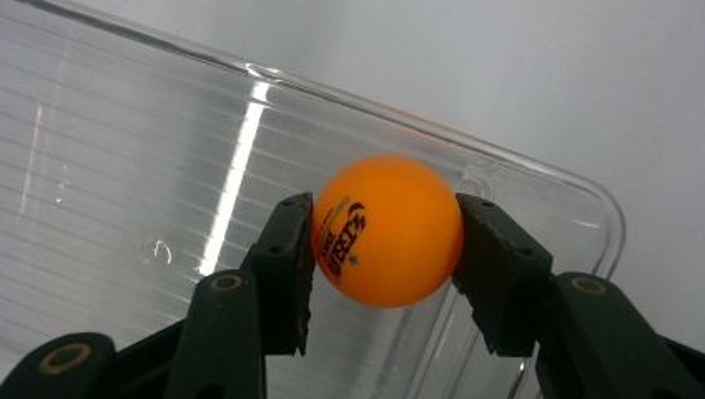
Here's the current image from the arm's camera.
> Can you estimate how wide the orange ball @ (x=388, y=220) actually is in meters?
It's about 0.035 m across.
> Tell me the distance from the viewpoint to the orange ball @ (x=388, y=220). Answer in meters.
The orange ball @ (x=388, y=220) sits about 0.074 m away.
